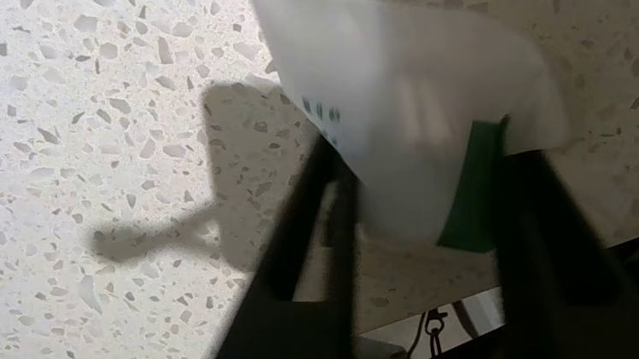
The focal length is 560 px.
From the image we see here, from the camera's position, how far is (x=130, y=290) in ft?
0.551

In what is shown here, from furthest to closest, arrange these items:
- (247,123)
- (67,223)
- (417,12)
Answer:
(67,223) > (247,123) > (417,12)

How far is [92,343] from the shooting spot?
0.592ft

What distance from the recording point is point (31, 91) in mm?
139

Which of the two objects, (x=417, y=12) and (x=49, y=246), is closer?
(x=417, y=12)

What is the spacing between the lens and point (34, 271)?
0.554ft

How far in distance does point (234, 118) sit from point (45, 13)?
0.047 m

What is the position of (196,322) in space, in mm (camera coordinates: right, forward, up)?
(-36, 172, -43)

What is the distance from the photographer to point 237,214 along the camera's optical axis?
0.492 ft

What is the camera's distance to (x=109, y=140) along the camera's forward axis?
0.144 metres

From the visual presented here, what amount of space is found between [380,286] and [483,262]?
0.030 meters

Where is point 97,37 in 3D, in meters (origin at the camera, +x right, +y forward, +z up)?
(-0.050, 0.130, 0.033)

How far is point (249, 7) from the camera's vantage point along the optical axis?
0.122 metres

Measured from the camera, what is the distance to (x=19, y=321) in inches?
7.06

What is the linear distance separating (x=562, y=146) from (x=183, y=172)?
9.5cm

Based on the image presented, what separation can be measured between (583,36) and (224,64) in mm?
81

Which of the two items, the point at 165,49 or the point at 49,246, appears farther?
the point at 49,246

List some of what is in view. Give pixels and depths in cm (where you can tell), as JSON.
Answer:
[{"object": "translucent sachet", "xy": [411, 101]}, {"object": "speckled table", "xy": [43, 101], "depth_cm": 14.0}]
